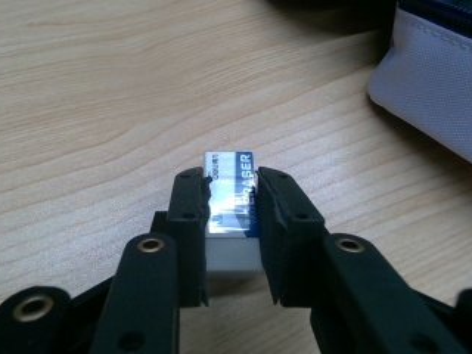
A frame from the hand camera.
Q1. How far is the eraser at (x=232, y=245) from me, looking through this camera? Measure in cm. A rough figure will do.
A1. About 9 cm

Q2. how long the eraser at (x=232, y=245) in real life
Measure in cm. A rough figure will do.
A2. About 4 cm

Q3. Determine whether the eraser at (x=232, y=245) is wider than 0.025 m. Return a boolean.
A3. False

